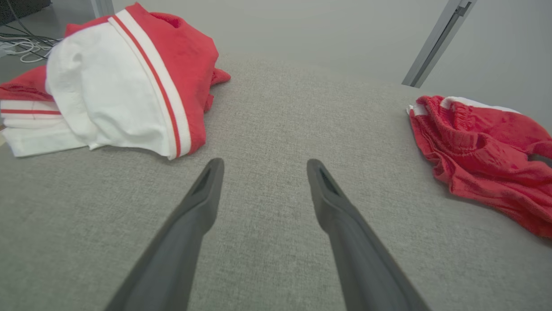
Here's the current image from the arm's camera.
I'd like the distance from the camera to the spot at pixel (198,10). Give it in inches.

25.2

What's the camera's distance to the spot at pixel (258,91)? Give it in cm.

28.0

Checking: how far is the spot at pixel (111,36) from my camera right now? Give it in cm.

17.5

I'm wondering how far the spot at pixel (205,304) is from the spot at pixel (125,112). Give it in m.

0.150

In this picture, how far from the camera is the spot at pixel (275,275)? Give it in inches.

5.5

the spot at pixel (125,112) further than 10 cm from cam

Yes

